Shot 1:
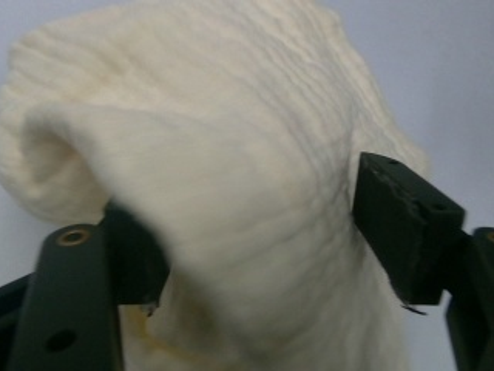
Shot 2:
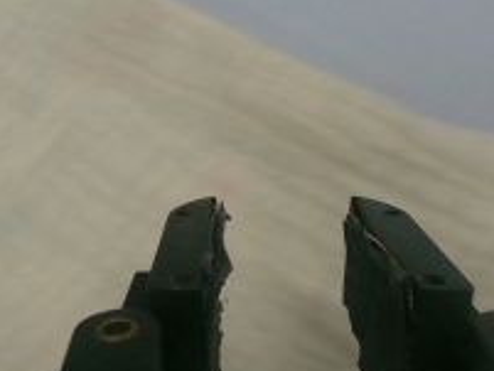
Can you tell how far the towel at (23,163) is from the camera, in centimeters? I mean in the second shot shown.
17.5 cm
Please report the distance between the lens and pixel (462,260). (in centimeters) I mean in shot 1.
7.2 cm
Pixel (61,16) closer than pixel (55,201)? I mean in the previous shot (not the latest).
No
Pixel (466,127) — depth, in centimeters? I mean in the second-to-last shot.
19.4 cm
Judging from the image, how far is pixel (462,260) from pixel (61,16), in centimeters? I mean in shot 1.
20.2 cm
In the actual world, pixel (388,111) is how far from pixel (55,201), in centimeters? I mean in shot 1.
16.1 cm
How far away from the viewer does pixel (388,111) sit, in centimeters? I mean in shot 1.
17.8 cm
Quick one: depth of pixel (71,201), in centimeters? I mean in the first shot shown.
11.1 cm
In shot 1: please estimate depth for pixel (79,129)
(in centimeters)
9.4 cm
